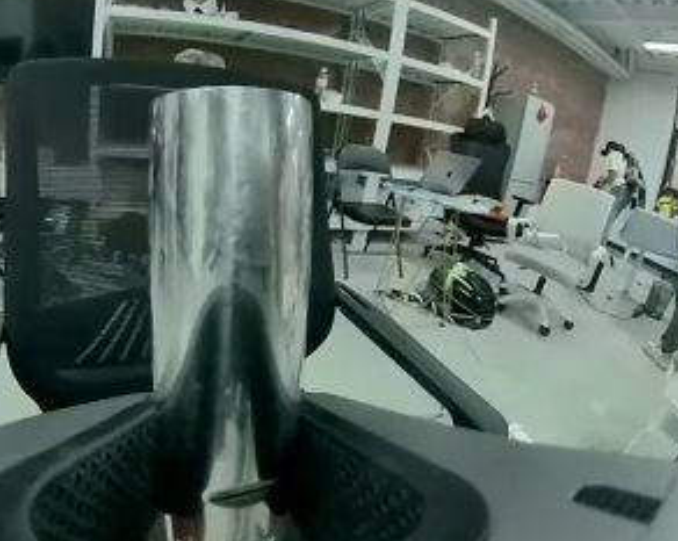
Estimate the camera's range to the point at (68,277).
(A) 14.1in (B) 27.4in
A
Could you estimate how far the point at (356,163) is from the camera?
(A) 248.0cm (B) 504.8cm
A
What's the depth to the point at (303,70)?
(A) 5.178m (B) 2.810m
B
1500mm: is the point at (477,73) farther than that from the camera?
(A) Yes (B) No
A
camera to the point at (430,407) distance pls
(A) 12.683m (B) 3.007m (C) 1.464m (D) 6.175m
C
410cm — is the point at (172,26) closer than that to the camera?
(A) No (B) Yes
B
